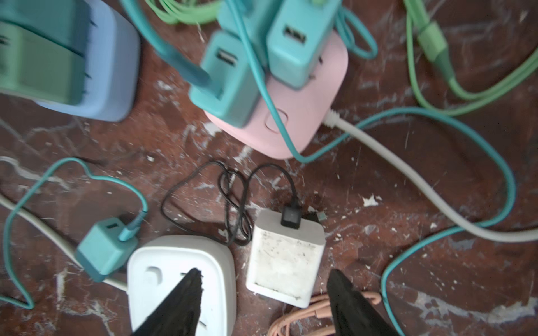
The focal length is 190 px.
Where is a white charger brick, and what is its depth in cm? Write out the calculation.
Location: (287, 256)
Edge pixels: (273, 298), (291, 228)
Span in pixels = √((291 − 273)² + (298 − 228)²) = 72 px
Physical span ≈ 5.6 cm
Distance = focal length × physical span / span in pixels = 190 × 5.6 / 72 = 14.8 cm
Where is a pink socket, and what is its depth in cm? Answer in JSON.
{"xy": [290, 116], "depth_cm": 14.3}
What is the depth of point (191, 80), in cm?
8.5
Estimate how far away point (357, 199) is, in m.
0.17
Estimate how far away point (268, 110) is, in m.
0.15
